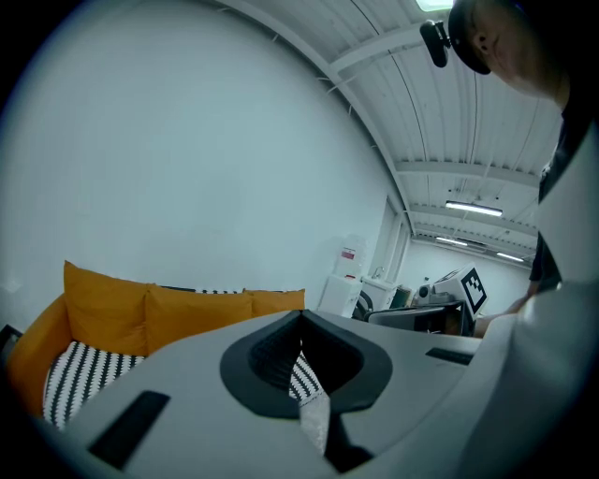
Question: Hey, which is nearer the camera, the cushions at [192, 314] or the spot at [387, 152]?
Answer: cushions at [192, 314]

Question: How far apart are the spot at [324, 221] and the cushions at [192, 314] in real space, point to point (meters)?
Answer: 1.21

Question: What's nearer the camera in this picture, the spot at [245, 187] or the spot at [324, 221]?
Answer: spot at [245, 187]

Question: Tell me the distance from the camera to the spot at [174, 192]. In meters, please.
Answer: 0.57

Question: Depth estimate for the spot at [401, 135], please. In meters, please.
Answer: 1.43

